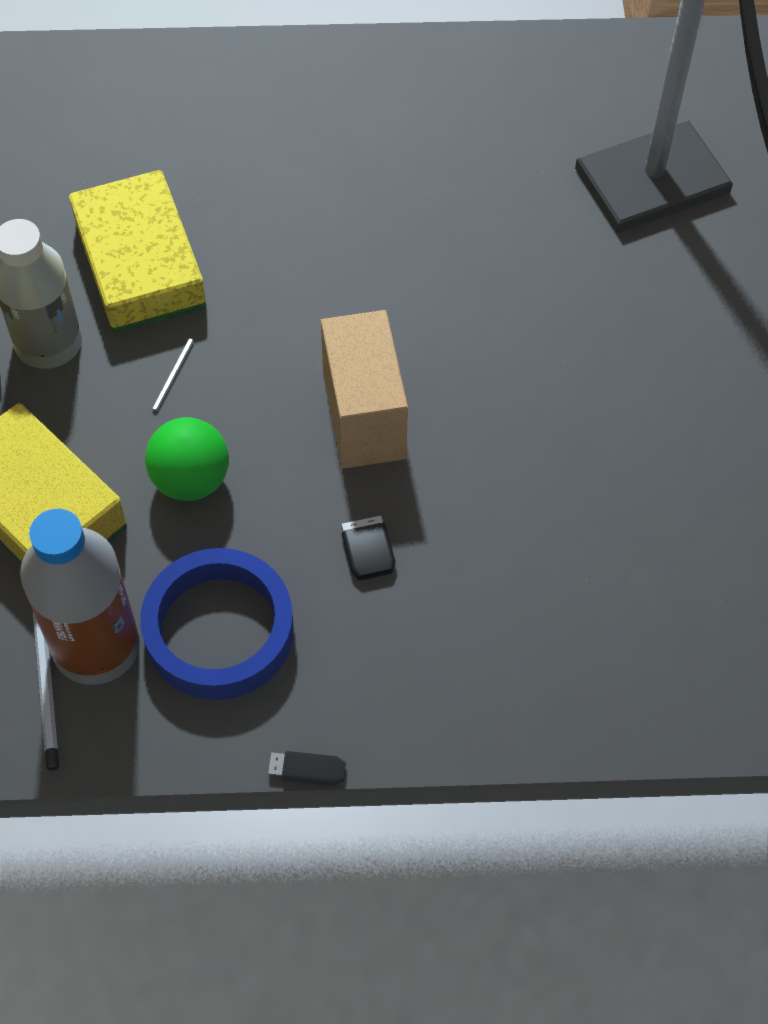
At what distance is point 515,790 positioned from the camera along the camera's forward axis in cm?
103.7

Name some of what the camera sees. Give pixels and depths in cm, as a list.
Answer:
- plug (368,548): 110.1 cm
- sponge (138,251): 119.1 cm

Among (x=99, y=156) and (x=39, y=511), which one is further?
(x=99, y=156)

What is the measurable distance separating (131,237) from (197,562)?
0.269 metres

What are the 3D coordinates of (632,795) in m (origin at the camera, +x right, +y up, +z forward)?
(0.160, -0.183, 1.054)

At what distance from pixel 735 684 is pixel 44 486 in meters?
0.473

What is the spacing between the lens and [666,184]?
1250mm

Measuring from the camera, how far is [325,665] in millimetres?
1071

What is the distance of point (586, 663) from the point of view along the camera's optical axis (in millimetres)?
1072

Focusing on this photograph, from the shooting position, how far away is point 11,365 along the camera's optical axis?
1184 mm

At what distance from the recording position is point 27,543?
3.502 ft

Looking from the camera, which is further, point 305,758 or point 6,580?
point 6,580

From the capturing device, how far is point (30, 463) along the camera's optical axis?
1097mm

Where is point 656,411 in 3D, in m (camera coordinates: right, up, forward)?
(0.195, 0.072, 1.168)

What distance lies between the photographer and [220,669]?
41.05 inches

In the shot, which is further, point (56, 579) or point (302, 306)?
point (302, 306)

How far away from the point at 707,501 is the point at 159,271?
16.67 inches

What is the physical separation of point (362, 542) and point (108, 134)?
42.1 cm
